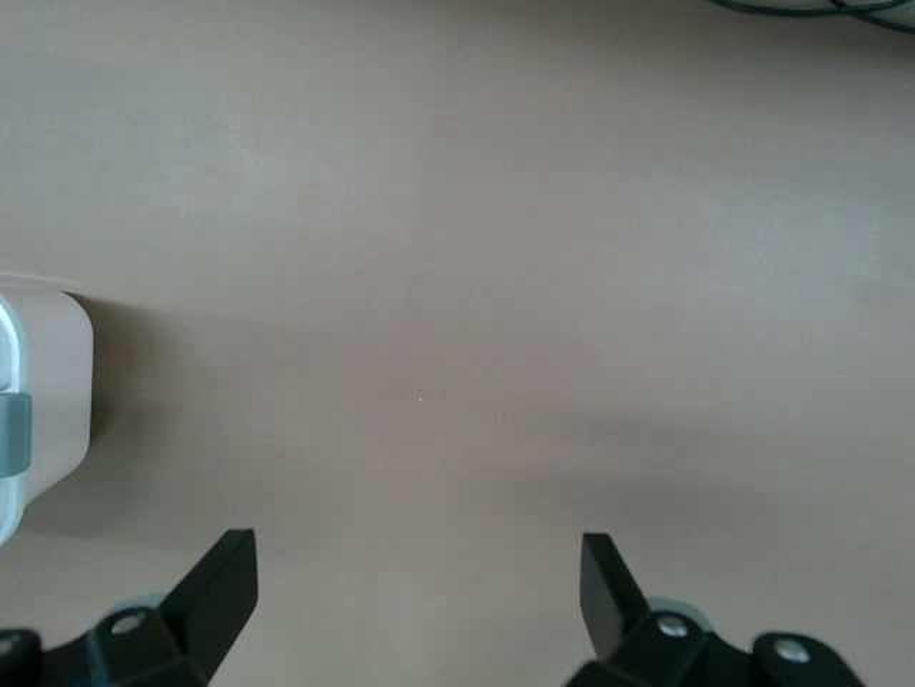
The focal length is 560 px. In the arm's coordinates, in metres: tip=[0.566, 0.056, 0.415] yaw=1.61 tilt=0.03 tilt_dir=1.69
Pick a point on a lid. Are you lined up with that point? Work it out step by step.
Lid: pixel (15, 390)
Spot straight below the gripper: (435, 358)
Error right in the image ≈ -0.323 m
Error up in the image ≈ 0.000 m
Image right, in the arm's axes = (cos(yaw), sin(yaw)) = (cos(1.61), sin(1.61)) = (-0.039, 0.999)
Image up, in the arm's axes = (-sin(yaw), cos(yaw)) = (-0.999, -0.039)
Move = error right * image right + error up * image up = -0.323 * (-0.039, 0.999) + 0.000 * (-0.999, -0.039) = (0.013, -0.323) m
Target = tip + move = (0.566, 0.056) + (0.013, -0.323) = (0.579, -0.267) m
Distance to move = sqrt(0.013^2 + (-0.323)^2) = 0.323 m
Lined up (within 0.02 m)? 0.323 >= 0.02, so no
